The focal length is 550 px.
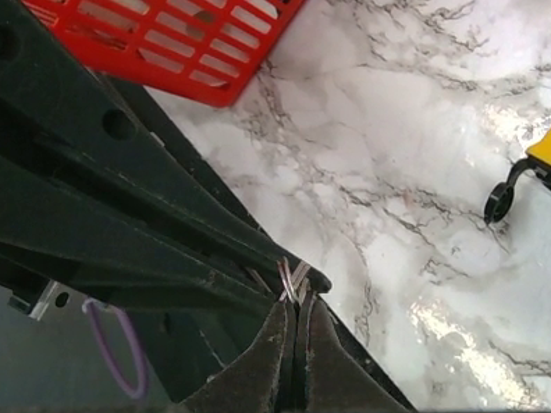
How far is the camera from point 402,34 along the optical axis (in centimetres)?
38.5

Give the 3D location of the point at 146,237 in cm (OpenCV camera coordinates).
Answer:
(-3.5, 0.9, 15.5)

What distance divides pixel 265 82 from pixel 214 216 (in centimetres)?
32.6

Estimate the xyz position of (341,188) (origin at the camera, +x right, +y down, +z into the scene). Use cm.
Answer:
(4.8, -1.3, 38.9)

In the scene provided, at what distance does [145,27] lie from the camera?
0.392 meters

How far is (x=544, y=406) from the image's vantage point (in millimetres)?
266

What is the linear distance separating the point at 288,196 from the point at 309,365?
0.330 m

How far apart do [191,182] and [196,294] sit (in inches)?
1.36

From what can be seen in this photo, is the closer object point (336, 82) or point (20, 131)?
point (20, 131)

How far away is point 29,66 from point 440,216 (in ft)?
0.835

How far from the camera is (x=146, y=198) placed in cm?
15.6

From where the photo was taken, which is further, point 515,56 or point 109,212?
point 515,56

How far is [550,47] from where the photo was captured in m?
0.311

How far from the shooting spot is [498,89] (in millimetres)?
326

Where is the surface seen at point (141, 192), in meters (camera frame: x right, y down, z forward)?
(-0.037, -0.004, 0.156)

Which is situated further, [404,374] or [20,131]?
[404,374]

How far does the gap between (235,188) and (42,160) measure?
12.43 inches

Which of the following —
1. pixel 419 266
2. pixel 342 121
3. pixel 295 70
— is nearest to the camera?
pixel 419 266

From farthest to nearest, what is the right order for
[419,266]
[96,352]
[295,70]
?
[96,352] → [295,70] → [419,266]

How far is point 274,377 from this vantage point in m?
0.089

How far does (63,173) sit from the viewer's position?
0.152 meters

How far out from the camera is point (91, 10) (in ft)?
1.205

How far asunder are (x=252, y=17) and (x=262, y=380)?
39.0cm
